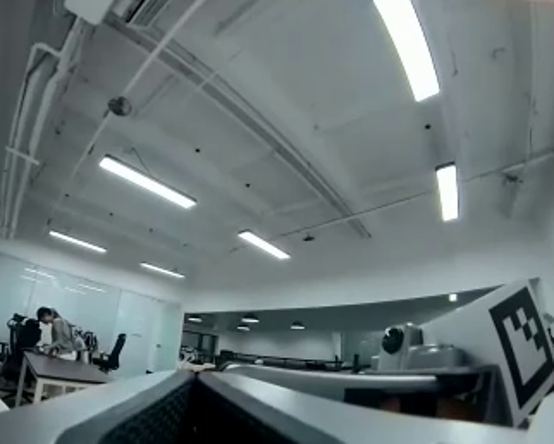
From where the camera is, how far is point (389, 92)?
251.8cm

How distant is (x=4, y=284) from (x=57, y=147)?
2.760 m

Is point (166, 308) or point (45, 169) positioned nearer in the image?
point (45, 169)

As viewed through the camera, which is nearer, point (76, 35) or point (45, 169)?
point (76, 35)

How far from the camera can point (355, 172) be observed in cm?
352.0

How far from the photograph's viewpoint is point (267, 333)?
15.274 ft

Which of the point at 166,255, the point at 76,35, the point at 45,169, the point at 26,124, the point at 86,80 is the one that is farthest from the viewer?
the point at 166,255

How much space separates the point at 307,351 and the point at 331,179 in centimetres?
294.3

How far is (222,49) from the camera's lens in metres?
2.065

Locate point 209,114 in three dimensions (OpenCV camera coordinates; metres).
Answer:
(-0.707, -1.225, 2.787)

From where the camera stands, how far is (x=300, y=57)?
2.219 meters

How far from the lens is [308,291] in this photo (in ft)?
15.066

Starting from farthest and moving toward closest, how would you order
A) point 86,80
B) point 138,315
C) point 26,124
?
1. point 138,315
2. point 86,80
3. point 26,124

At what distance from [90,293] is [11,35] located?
4.265 metres

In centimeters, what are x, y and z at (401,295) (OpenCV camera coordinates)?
(195.9, 107.0, 399.3)

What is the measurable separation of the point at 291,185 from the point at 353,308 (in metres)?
2.312

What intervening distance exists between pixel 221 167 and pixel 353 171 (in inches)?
68.65

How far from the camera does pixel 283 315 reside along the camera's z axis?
15.394 feet

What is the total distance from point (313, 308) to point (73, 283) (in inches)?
174.99

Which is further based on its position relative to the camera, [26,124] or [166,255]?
[166,255]

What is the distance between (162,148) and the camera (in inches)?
123.98

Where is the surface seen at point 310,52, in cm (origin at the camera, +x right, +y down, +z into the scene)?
(35.9, -147.1, 218.2)

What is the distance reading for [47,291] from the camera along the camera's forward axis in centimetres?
332.4
